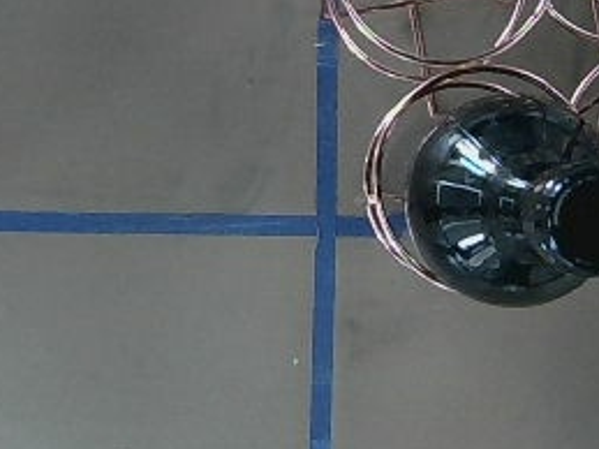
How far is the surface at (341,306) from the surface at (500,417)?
Around 93 millimeters.

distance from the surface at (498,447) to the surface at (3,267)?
Around 249 millimeters.

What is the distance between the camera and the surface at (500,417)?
Around 513 millimeters.

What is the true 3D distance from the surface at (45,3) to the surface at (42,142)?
Around 66 millimeters.

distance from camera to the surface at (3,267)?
Around 514 millimeters.

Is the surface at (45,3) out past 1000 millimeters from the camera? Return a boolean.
False

